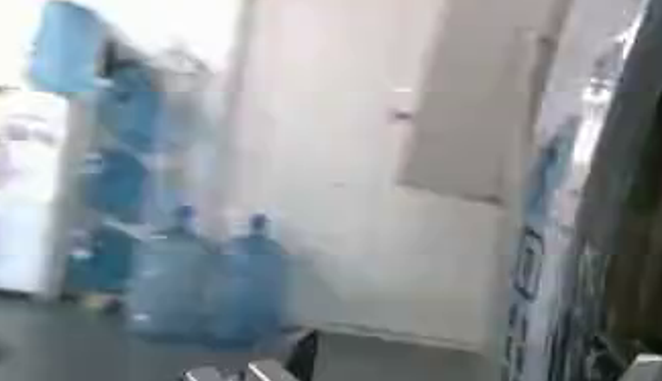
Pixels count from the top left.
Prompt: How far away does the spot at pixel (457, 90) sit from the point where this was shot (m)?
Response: It's roughly 1.305 m from the lens.

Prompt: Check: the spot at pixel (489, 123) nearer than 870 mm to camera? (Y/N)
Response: N

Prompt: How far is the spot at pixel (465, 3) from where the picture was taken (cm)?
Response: About 125.6 cm from the camera.

